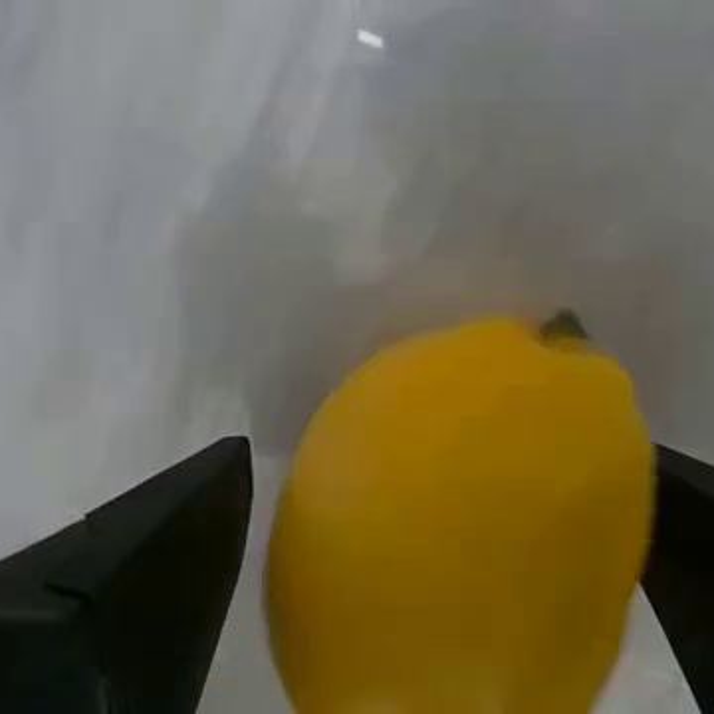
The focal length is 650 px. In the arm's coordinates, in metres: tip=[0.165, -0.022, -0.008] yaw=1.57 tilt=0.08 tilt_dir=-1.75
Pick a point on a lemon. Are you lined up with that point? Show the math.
Lemon: pixel (463, 520)
Going straight down, the gripper lands at: (429, 474)
Offset right in the picture ~ 0.004 m
Offset up in the picture ~ 0.011 m (measured in the arm's xy plane; from this camera angle, the point appears below the landing spot)
Picture right, in the arm's axes = (cos(yaw), sin(yaw)) = (cos(1.57), sin(1.57)) = (0.001, 1.000)
Picture up, in the arm's axes = (-sin(yaw), cos(yaw)) = (-1.000, 0.001)
Move = offset right * picture right + offset up * picture up = 0.004 * (0.001, 1.000) + 0.011 * (-1.000, 0.001) = (-0.011, 0.004) m
Goal = tip + move = (0.165, -0.022) + (-0.011, 0.004) = (0.154, -0.018) m
Length of the move = sqrt((-0.011)**2 + 0.004**2) = 0.012 m
Lined up (within 0.02 m)? 0.012 < 0.02, so yes
